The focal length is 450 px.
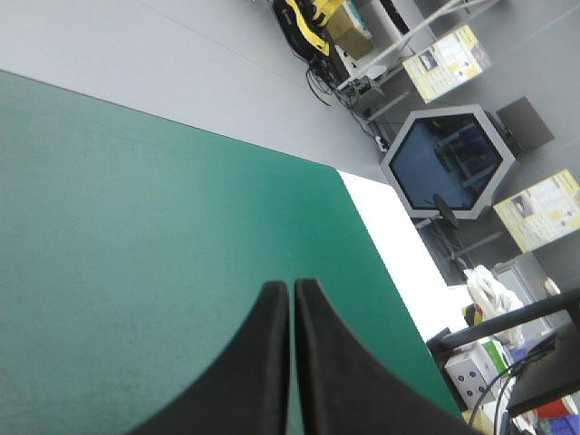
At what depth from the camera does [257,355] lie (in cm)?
8.1

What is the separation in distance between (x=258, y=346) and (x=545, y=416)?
1762 mm

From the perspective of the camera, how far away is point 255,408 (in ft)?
0.212

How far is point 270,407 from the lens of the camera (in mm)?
66

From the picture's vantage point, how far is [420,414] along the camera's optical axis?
0.201 ft

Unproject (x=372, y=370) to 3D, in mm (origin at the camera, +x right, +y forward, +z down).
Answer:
(15, 76, 30)

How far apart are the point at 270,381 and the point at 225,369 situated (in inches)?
0.40

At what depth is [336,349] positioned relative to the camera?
8.3cm

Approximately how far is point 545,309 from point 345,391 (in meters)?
1.080

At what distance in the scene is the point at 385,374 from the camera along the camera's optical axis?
0.237 ft

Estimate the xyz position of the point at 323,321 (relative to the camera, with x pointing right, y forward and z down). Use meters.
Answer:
(0.008, 0.094, 0.026)

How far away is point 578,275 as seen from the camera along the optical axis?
3509mm

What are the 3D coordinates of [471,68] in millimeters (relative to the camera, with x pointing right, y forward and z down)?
(1462, 3565, -1002)

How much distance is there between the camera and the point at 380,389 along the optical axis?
0.227 ft

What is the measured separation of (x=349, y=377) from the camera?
0.073m
